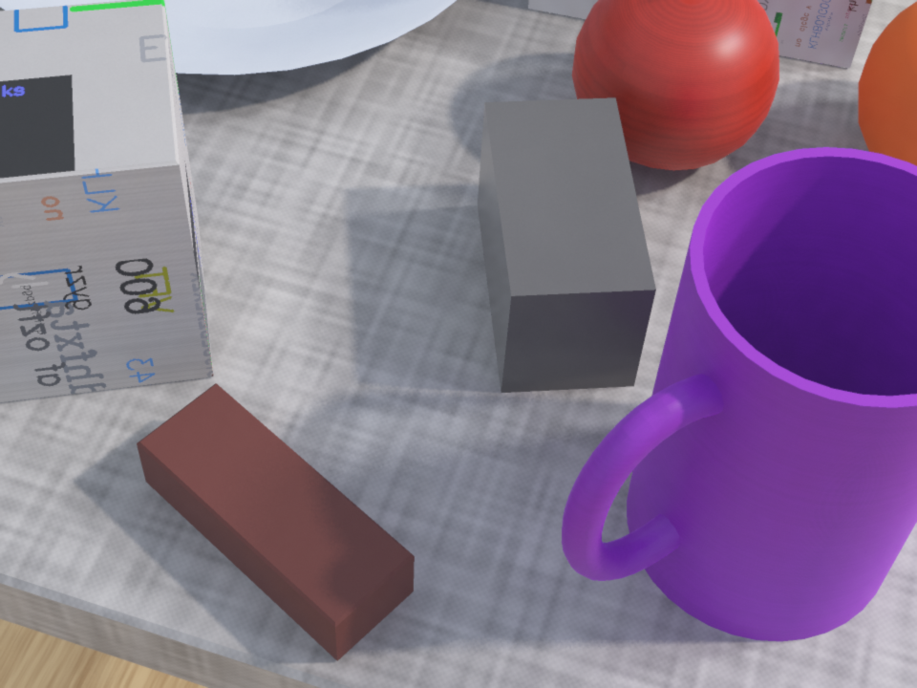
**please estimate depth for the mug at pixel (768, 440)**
33.9 cm

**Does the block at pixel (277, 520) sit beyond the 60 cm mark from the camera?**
no

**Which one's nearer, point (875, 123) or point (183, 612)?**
point (183, 612)

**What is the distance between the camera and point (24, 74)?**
39.6 cm

